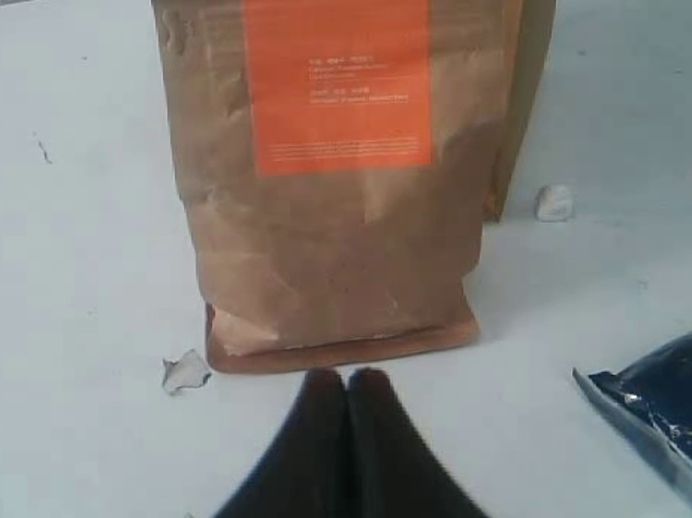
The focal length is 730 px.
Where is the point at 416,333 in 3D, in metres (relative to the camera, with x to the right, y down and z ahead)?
(0.031, 0.033, 0.324)

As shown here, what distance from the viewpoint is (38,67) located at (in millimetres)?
516

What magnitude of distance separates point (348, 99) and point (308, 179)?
3.3cm

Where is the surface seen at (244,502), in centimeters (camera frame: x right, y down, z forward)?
(-1.1, 2.6, 8.0)

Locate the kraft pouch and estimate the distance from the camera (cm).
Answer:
(332, 148), 25.7 cm

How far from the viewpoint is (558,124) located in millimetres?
461

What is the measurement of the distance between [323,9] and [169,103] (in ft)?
0.197

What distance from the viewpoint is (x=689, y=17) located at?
0.568m

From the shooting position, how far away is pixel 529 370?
0.320 meters

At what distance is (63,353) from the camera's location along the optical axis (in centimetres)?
32.7

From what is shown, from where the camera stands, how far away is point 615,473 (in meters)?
0.284

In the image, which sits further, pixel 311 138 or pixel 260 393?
pixel 260 393

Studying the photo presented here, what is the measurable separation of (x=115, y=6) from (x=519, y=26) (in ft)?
1.262

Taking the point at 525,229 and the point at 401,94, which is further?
the point at 525,229

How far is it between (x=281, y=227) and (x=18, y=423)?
0.136 metres

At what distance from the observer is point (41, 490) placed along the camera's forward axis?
279mm

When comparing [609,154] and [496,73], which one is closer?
[496,73]

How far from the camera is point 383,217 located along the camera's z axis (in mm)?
275
